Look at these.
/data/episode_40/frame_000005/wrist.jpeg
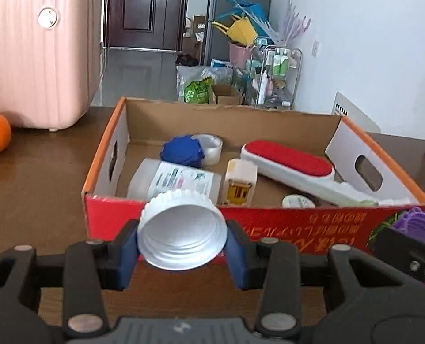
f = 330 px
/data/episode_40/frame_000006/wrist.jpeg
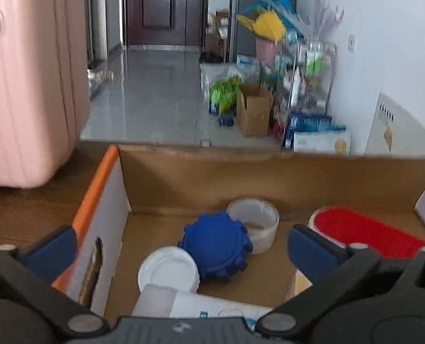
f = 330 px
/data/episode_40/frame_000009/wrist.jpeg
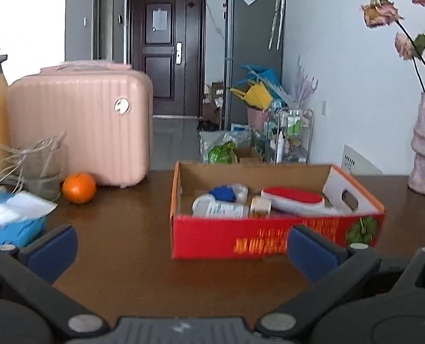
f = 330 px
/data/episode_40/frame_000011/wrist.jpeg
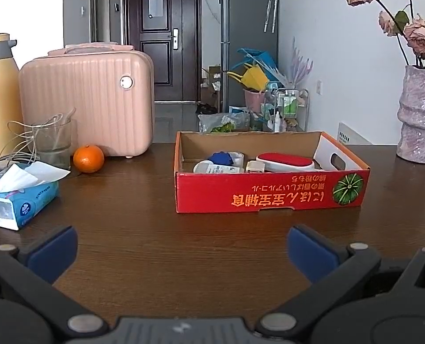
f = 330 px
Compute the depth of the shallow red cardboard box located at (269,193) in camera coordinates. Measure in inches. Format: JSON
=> {"result_in": 20.7}
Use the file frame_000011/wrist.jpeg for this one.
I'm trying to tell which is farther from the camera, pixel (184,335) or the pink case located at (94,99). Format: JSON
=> {"result": "pink case located at (94,99)"}
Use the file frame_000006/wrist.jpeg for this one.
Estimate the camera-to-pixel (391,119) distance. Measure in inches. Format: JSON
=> {"result_in": 46.9}
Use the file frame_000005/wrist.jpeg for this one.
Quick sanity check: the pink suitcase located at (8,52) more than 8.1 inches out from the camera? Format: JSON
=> {"result": true}
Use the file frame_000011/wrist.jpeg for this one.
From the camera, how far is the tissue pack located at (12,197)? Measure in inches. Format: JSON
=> {"result_in": 17.1}
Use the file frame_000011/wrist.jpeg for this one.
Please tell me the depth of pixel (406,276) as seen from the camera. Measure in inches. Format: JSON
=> {"result_in": 3.0}
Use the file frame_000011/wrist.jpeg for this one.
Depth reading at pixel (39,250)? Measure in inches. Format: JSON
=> {"result_in": 3.9}
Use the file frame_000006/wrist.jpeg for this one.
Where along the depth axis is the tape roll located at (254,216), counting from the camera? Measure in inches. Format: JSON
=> {"result_in": 10.9}
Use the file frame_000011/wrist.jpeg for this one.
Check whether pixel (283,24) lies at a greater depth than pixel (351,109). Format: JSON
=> {"result": true}
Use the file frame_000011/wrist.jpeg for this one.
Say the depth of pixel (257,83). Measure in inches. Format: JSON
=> {"result_in": 110.4}
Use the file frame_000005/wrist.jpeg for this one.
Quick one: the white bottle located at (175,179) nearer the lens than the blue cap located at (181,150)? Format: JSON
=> {"result": true}
